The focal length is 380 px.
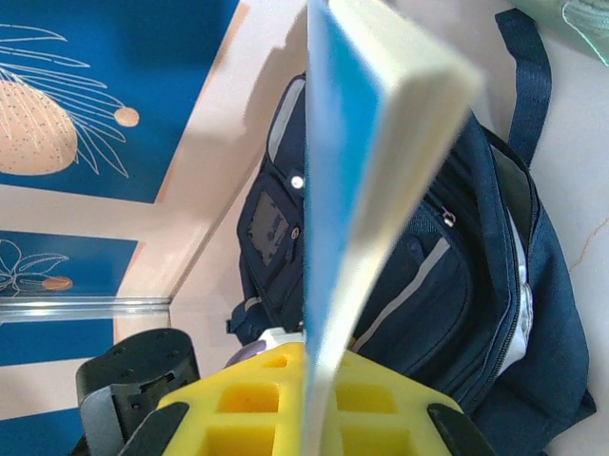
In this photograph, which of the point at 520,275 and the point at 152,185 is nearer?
the point at 520,275

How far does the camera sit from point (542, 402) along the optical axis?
25.1 centimetres

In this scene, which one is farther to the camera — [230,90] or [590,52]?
[230,90]

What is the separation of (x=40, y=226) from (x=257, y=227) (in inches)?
18.07

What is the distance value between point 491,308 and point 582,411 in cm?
9.1

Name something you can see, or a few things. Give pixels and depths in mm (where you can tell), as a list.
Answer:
- book (370, 124)
- bag (457, 304): 261 mm

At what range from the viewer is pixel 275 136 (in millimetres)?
481

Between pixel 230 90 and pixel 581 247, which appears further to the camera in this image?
pixel 230 90

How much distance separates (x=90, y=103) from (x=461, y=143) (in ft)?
1.669

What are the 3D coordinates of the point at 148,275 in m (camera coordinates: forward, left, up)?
(0.921, 0.380, -0.119)

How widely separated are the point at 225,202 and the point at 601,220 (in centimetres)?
65.1

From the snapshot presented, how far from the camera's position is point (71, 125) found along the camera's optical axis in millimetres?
551

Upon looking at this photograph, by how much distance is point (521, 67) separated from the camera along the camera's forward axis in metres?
0.284

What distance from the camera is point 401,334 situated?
0.998 feet

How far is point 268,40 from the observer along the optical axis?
0.532 metres

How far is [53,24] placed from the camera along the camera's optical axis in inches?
17.37

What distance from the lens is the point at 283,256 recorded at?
46.4cm

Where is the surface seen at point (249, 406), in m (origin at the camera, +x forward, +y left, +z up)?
(0.073, 0.010, -0.035)
